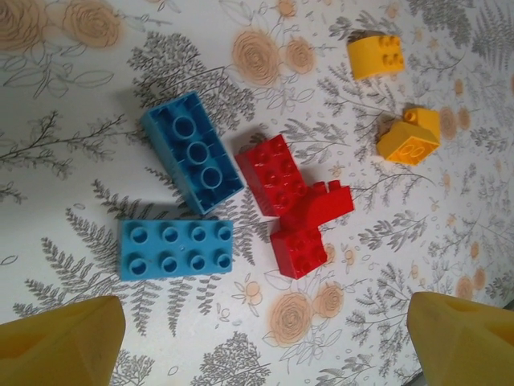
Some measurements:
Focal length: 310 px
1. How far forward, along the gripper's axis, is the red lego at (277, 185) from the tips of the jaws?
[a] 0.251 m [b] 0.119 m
b
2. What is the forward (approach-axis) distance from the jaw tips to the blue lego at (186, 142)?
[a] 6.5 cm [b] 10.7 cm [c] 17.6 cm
b
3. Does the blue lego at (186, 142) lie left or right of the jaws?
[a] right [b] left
b
